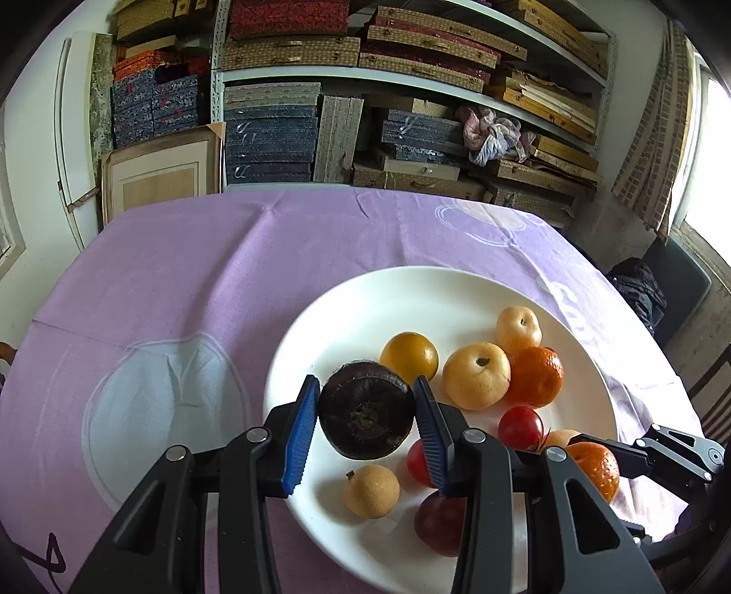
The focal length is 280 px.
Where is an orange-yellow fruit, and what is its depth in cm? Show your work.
Pixel: (410, 355)
Opposite edges: (389, 340), (435, 374)
Span in pixels = √((435 - 389)² + (374 - 340)²) = 57 px
Physical span ≈ 3.7 cm
Distance = focal length × physical span / span in pixels = 280 × 3.7 / 57 = 18.2 cm
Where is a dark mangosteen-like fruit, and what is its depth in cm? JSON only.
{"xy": [366, 405], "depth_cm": 10.5}
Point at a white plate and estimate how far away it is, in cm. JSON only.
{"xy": [455, 308], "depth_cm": 24.8}
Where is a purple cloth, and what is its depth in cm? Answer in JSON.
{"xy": [194, 289], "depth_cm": 24.7}
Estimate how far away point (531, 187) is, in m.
1.12
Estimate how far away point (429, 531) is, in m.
0.10
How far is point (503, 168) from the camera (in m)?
1.00
